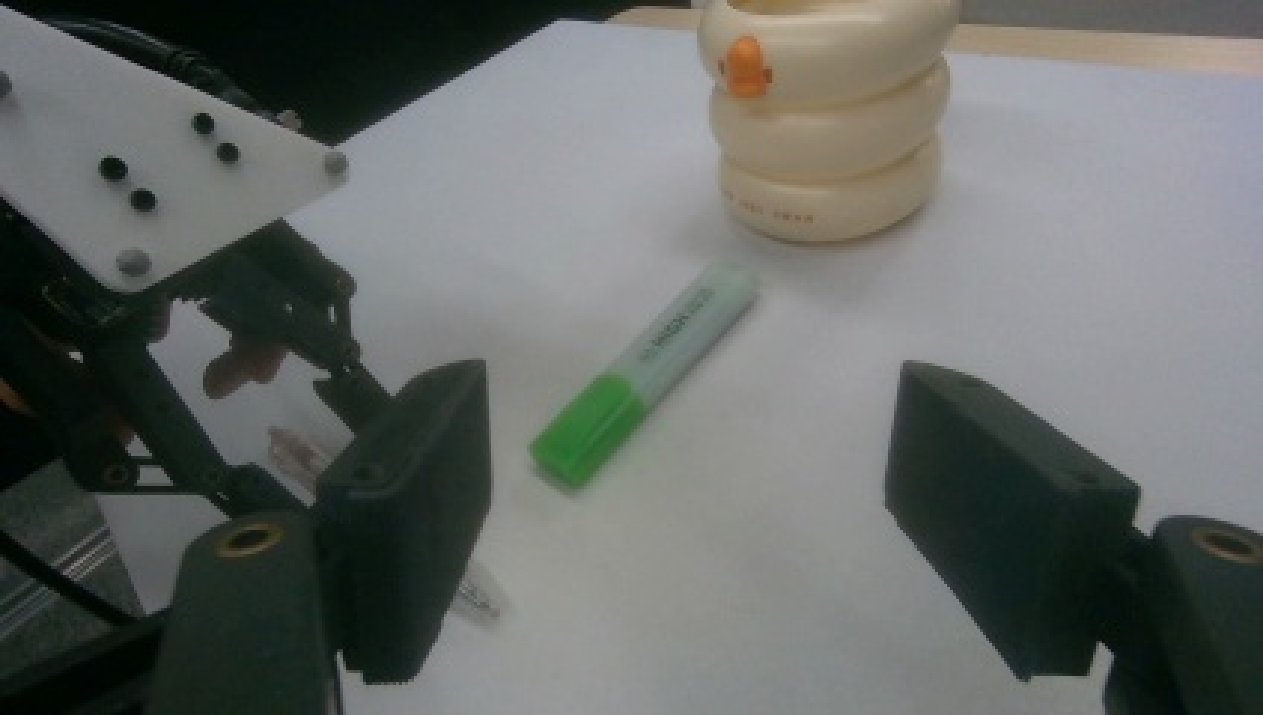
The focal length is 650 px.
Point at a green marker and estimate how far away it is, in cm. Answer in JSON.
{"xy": [603, 415], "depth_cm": 23.1}
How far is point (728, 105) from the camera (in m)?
0.273
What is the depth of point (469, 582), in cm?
21.0
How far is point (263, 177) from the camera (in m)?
0.166
